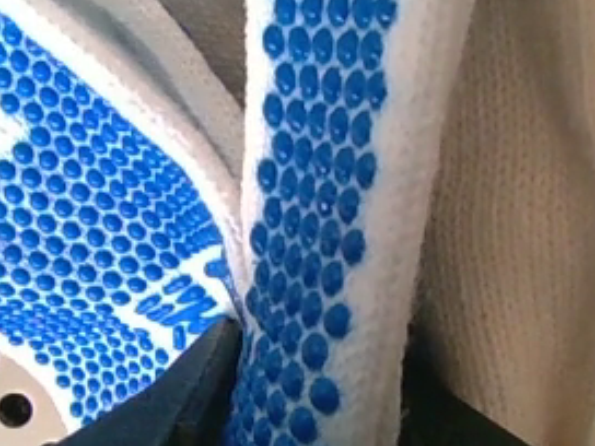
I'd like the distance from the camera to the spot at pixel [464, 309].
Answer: 4.2 inches
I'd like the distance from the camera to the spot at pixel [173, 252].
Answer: 5.6 inches
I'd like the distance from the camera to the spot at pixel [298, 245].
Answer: 3.6 inches
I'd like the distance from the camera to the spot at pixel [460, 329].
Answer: 4.3 inches
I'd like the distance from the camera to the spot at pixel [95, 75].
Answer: 4.6 inches
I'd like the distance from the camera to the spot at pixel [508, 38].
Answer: 3.8 inches
